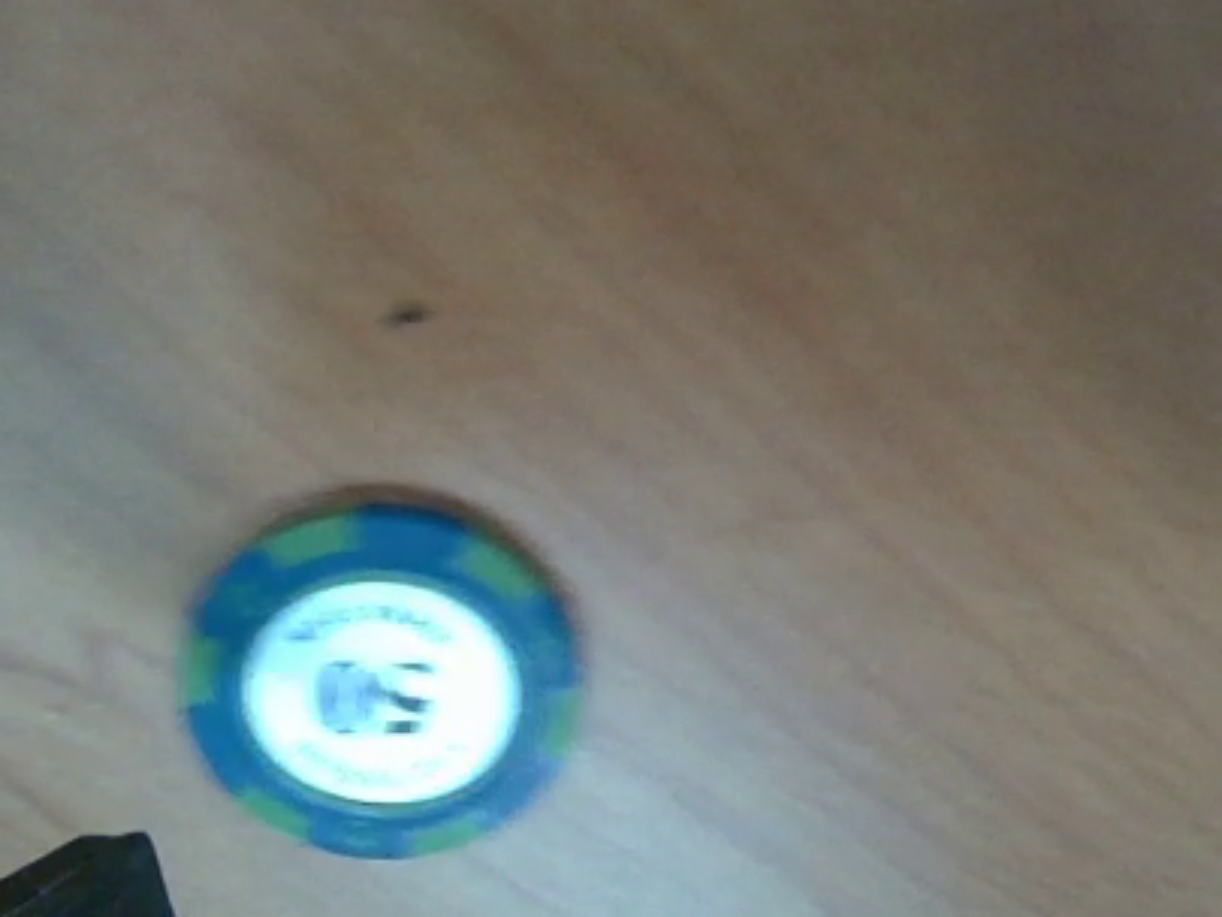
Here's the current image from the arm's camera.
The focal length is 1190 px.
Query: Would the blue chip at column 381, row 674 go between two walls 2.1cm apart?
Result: No
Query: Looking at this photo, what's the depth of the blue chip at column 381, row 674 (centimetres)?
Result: Looks like 11.8cm.
